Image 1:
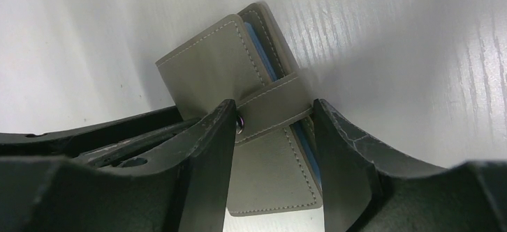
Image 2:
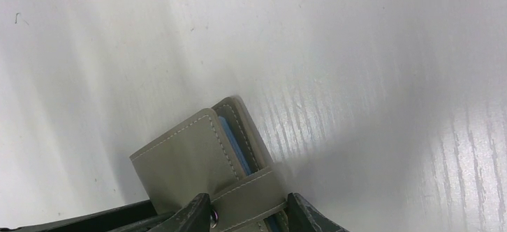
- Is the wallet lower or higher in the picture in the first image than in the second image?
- higher
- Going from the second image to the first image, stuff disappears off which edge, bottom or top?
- top
